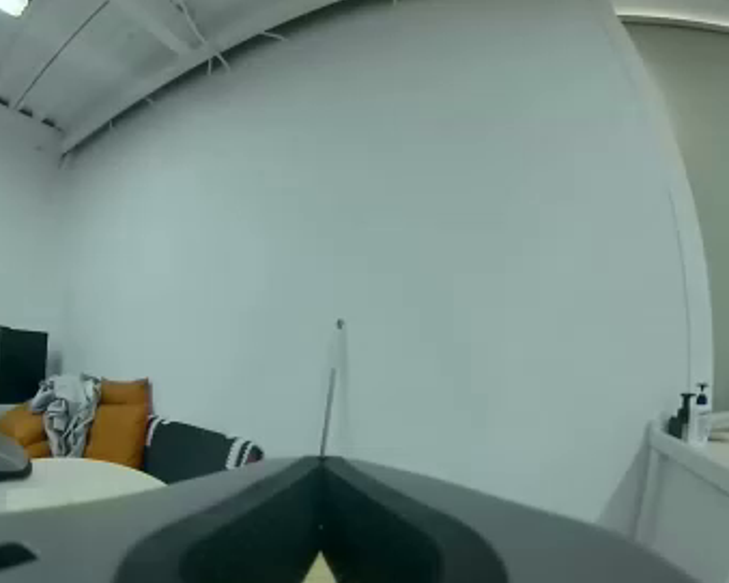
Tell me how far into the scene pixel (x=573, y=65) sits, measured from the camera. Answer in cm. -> It's 97.0 centimeters away.
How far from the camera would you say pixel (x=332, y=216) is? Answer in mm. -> Roughly 1178 millimeters.
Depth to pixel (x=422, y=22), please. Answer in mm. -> Around 1190 millimeters.
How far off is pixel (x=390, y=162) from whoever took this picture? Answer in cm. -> It's about 113.9 centimeters away.
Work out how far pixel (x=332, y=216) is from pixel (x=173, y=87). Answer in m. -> It's about 1.599 meters.
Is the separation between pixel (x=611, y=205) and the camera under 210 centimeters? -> yes
